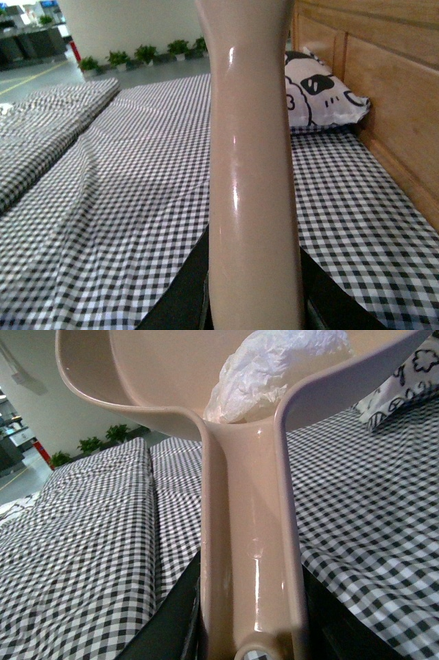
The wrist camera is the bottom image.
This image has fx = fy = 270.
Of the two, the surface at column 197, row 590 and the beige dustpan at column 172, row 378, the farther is the beige dustpan at column 172, row 378.
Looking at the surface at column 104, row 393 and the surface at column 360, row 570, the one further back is the surface at column 360, row 570.
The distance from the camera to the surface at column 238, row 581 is 9 cm.
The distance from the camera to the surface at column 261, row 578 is 8 cm.
